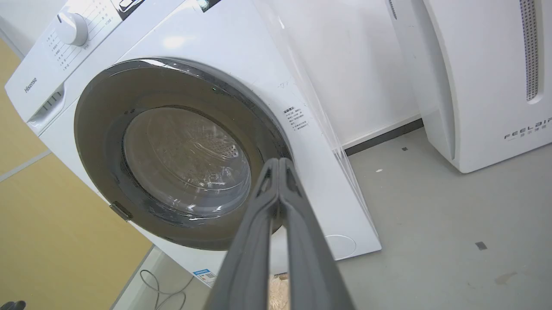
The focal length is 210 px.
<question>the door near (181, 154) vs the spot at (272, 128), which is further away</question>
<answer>the door near (181, 154)</answer>
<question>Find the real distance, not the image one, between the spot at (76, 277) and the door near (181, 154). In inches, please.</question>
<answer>around 34.4in</answer>
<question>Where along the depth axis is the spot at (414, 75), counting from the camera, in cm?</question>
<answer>around 62.3cm</answer>
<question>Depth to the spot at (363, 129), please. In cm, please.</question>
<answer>around 92.8cm</answer>
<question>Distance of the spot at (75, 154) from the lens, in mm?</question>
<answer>around 505mm</answer>
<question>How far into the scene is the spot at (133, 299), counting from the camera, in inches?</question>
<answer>around 39.9in</answer>
